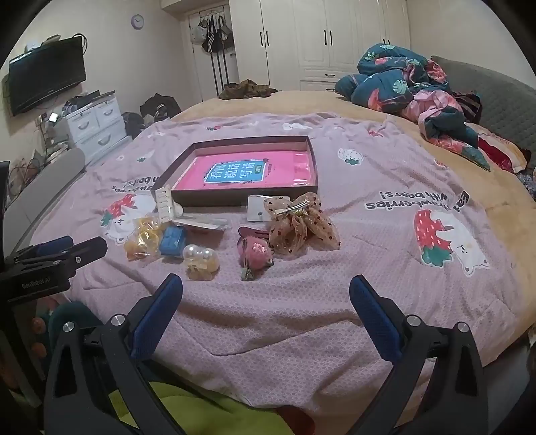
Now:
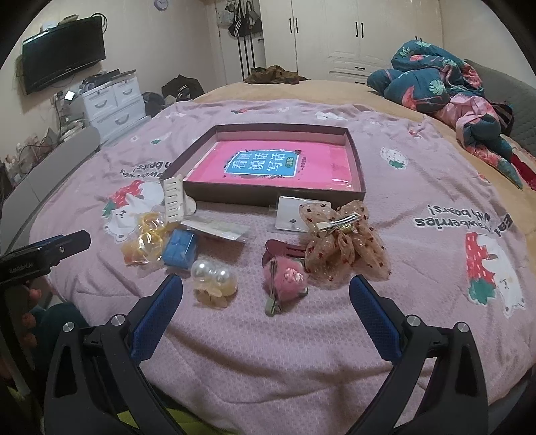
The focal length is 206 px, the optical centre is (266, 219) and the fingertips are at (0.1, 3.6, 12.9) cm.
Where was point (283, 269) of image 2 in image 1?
[251, 244]
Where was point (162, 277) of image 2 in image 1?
[160, 265]
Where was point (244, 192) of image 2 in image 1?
[221, 196]
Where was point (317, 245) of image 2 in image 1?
[276, 226]
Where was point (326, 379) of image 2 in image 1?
[293, 325]
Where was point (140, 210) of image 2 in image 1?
[136, 217]
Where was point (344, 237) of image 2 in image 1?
[297, 218]
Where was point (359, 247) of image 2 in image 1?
[310, 225]
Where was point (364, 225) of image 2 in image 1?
[313, 208]
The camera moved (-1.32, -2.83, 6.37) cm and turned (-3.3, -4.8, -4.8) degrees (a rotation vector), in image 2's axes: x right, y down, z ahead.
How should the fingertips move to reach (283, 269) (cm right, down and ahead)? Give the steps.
In image 1: (251, 244)
Lens distortion: small
Without the rotation = (251, 244) rotated by (3.3, 4.8, 4.8) degrees = (267, 231)
Disparity in y = 231 - 269 = -38 px
Pixels from centre = 231 - 219 = 12 px
Depth = (focal length * move down - pixels from centre * move ahead) / disparity = (206 * (-2.83) - 12 * 6.37) / (-38) = (-582.98 - 76.44) / (-38) = -659.42 / (-38) = 17.4 cm
Right of the camera = (x - centre x) * depth / focal length = (283 - 266) * 17.4 / 206 = 1.4 cm
Down from the camera = (y - centre y) * depth / focal length = (269 - 219) * 17.4 / 206 = 4.2 cm
Offset = (right, down, depth) - fingertips = (1.4, 4.2, 17.4) - (0.1, 3.6, 12.9) = (1.3, 0.6, 4.5) cm
Between the fingers? no
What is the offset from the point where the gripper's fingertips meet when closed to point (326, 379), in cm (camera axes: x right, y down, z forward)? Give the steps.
In image 1: (293, 325)
Lens distortion: too large to triangulate
Depth by eye: about 11.5 cm
Right of the camera: about 4.6 cm
Down from the camera: about 12.0 cm
Offset = (right, down, depth) - fingertips = (4.6, 12.0, 11.5) - (0.1, 3.6, 12.9) = (4.5, 8.4, -1.4) cm
Between the fingers? no
